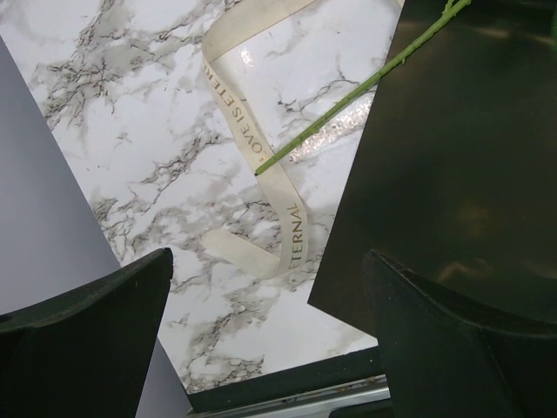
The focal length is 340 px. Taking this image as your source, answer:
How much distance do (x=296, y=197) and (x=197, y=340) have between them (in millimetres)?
194

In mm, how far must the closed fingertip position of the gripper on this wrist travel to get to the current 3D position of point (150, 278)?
48

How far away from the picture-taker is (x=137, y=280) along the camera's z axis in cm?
11.5

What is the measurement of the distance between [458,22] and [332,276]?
8.11 inches

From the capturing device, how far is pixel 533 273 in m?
0.236

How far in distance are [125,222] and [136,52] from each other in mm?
169

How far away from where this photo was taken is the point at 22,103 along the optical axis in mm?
376

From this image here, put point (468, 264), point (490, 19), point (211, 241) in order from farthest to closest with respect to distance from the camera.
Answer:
point (211, 241) > point (468, 264) > point (490, 19)

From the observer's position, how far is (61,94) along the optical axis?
356 millimetres

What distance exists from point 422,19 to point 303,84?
0.303 feet

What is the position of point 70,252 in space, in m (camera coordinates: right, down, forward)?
(-0.227, 0.043, 0.364)

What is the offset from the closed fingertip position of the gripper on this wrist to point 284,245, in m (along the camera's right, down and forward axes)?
(0.009, 0.009, 0.152)

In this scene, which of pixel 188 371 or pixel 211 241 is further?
pixel 188 371

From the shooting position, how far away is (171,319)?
367 millimetres

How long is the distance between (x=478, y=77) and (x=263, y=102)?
0.514 ft

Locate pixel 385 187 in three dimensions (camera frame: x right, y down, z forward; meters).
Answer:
(0.080, -0.020, 0.261)

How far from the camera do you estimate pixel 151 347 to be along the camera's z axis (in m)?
0.127

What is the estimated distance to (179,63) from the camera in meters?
0.301

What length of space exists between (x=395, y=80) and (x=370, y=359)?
233 mm

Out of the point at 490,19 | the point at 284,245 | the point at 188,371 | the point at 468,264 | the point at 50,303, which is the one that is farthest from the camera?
the point at 188,371

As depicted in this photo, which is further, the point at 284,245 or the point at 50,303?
the point at 284,245

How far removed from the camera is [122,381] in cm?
10.4

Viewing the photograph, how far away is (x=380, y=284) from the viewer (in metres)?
0.126

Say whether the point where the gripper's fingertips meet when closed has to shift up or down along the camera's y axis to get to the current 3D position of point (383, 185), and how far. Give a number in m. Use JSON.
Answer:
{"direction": "up", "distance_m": 0.040}

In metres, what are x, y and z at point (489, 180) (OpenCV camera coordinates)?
(0.145, -0.023, 0.234)

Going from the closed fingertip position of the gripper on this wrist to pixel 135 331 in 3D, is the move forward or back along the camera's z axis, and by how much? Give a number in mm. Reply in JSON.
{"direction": "back", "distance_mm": 36}
